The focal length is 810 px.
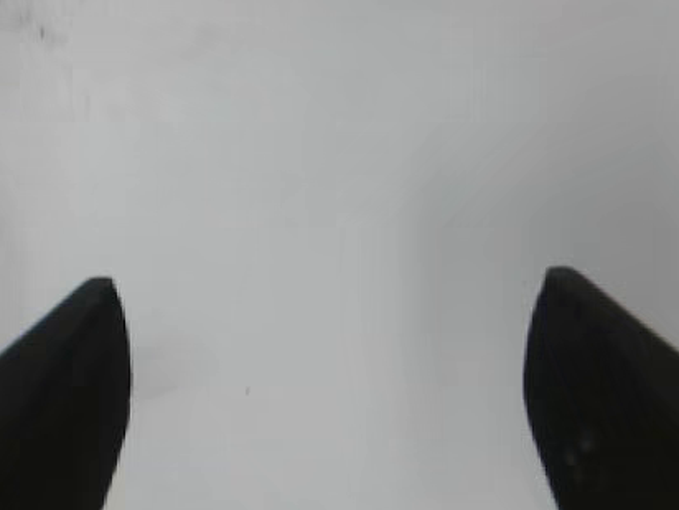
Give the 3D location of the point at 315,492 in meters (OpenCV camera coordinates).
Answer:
(-0.011, 0.111, 0.395)

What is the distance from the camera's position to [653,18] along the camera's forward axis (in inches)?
14.29

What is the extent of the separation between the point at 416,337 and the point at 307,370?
2.09 inches

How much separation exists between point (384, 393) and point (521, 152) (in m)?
0.129

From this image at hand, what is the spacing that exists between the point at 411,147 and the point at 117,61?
0.139 metres

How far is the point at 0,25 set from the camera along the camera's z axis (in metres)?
0.357

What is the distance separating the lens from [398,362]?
38.6 cm

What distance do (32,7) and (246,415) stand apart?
0.210 metres

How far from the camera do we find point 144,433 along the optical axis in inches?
15.30

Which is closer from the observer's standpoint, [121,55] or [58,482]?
[58,482]

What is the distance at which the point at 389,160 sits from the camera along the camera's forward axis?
0.371 meters

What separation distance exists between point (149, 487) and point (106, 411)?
0.300m

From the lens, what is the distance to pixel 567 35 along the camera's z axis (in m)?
0.363

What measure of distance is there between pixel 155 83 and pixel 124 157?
3.7 centimetres

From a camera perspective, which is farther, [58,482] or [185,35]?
[185,35]

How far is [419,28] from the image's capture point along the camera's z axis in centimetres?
36.1

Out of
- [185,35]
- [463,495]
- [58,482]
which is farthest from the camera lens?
[463,495]

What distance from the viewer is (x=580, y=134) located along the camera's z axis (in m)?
0.371

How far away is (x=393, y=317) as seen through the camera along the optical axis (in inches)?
15.06

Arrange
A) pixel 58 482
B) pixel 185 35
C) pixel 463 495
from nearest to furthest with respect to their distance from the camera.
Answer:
pixel 58 482, pixel 185 35, pixel 463 495

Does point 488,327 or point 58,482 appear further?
point 488,327

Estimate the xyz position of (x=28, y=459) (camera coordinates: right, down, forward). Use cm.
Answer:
(-3.2, 2.1, 8.7)

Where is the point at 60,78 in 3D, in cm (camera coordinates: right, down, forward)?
(-12.6, -8.0, 36.1)
